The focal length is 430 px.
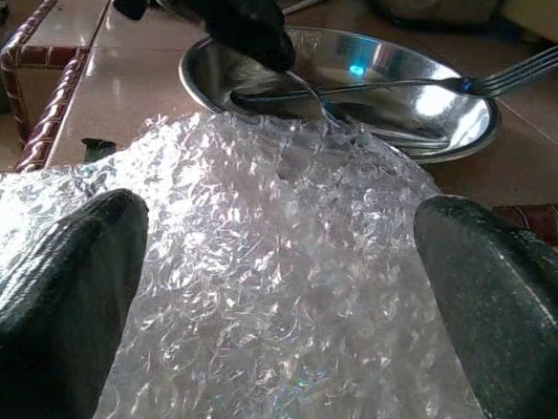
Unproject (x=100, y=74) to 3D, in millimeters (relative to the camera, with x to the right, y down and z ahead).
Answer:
(-119, -90, 268)

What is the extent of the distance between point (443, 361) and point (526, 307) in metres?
0.04

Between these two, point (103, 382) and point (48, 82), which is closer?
point (103, 382)

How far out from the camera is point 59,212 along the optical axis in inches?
5.21

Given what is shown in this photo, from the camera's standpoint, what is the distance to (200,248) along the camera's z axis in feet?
0.40

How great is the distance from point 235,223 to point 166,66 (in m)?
0.20

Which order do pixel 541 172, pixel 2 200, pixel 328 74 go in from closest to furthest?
pixel 2 200
pixel 541 172
pixel 328 74

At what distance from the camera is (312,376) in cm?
9.6

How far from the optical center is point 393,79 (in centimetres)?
26.7

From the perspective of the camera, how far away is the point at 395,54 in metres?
0.26

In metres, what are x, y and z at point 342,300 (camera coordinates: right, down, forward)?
(0.016, 0.023, 0.109)

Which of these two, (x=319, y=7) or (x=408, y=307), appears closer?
(x=408, y=307)

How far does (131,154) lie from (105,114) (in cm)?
9.9

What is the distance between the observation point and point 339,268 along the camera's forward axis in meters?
0.12

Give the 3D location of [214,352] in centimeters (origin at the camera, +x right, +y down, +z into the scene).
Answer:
(-1.5, 3.4, 10.0)

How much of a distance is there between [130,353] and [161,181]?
0.06 meters

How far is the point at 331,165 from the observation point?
14.6 cm

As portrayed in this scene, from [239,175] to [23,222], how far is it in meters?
0.07

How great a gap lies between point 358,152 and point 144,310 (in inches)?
3.50

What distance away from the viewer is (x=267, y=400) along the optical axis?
9.2cm

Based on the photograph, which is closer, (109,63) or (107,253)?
(107,253)

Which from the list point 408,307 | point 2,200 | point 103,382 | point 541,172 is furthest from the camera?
point 541,172

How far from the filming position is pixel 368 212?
0.432ft
